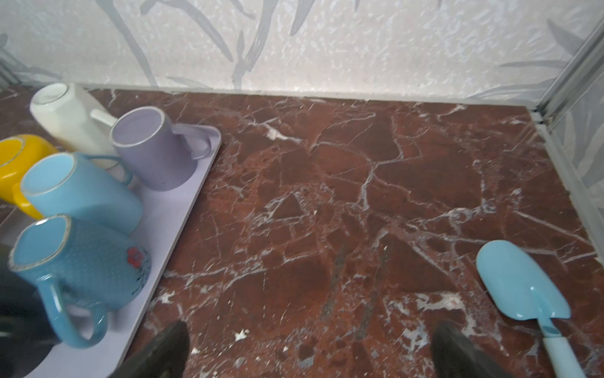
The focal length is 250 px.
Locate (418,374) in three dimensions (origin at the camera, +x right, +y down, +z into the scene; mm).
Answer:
(115, 171, 240)

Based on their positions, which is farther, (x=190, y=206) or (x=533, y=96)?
(x=533, y=96)

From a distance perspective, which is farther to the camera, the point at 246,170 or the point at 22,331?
the point at 246,170

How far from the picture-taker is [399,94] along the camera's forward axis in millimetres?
494

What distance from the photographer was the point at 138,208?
0.361 metres

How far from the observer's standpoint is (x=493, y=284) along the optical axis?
27.1 centimetres

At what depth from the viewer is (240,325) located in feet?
0.909

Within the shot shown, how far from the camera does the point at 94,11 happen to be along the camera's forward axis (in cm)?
47.5

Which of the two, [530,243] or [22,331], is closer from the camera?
[22,331]

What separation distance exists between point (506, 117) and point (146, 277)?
1.950ft

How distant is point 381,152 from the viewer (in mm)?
396

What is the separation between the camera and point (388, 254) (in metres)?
0.306

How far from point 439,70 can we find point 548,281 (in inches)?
13.84

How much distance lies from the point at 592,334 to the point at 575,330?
0.015 meters

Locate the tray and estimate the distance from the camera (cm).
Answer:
[177, 213], 36.4 cm

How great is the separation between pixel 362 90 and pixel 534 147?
0.298 metres

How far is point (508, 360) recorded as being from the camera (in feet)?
0.784

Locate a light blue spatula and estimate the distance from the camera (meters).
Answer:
(522, 285), 0.260 meters

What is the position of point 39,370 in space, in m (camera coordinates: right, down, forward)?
(-0.283, 0.183, 0.268)
